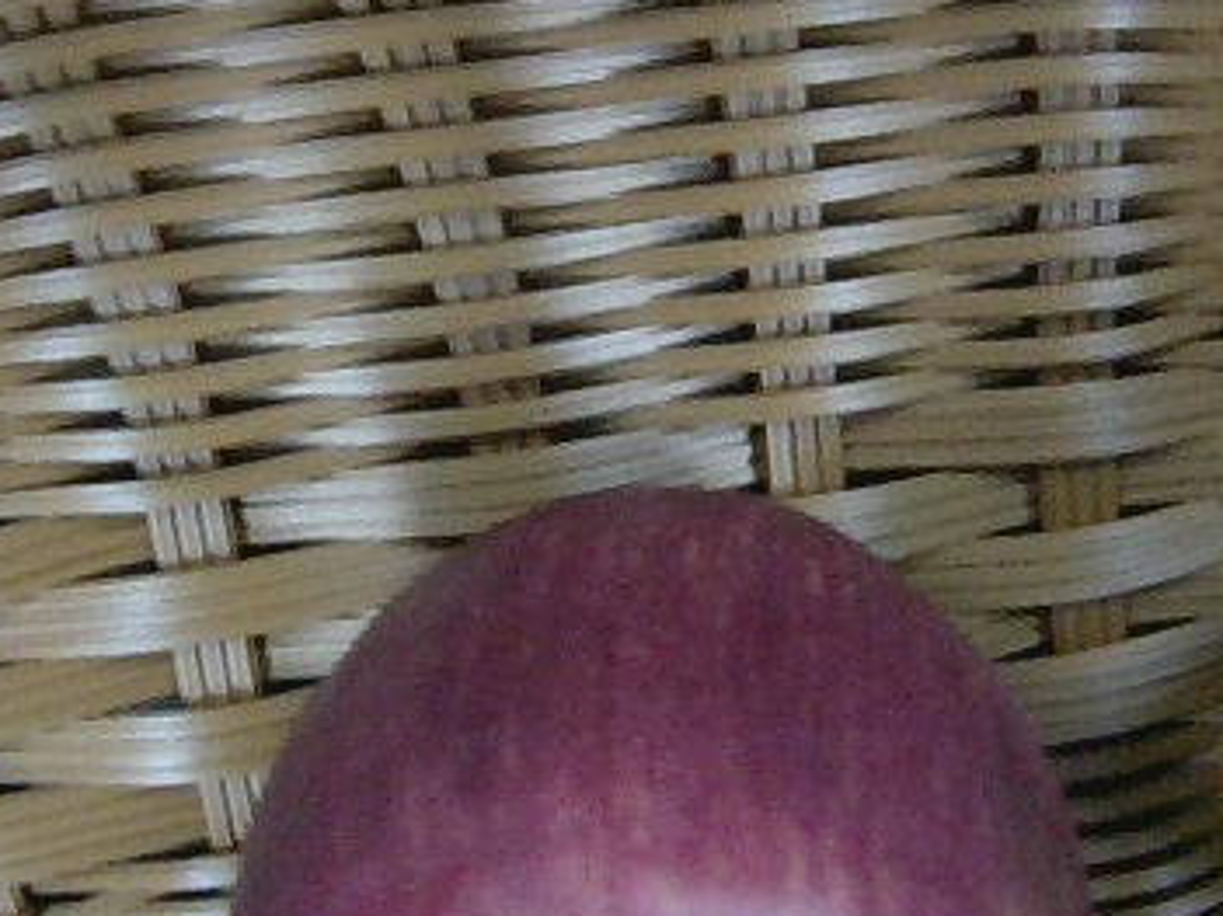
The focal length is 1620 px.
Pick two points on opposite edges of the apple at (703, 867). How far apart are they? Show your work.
Real span ~ 7.0 cm
Endpoints: (242, 867), (1078, 867)
Span in pixels = 1078 - 242 = 836 px
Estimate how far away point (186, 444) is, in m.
0.167
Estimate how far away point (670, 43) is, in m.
0.163
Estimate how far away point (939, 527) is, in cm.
18.1
